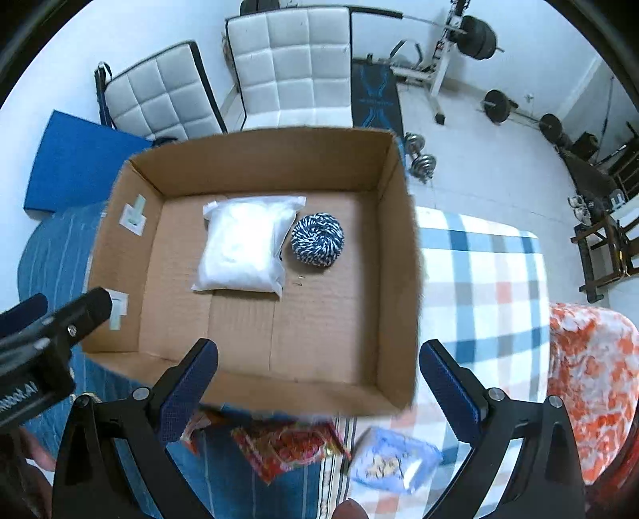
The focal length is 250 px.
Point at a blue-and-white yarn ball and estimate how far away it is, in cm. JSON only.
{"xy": [318, 240], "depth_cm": 24.2}
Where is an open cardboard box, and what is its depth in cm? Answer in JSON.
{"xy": [395, 248], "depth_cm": 22.2}
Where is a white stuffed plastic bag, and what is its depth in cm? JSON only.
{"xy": [244, 248], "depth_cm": 24.2}
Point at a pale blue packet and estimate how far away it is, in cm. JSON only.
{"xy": [393, 459], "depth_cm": 20.4}
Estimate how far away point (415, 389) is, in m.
0.148
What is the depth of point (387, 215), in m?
0.251
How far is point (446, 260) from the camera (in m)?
0.282
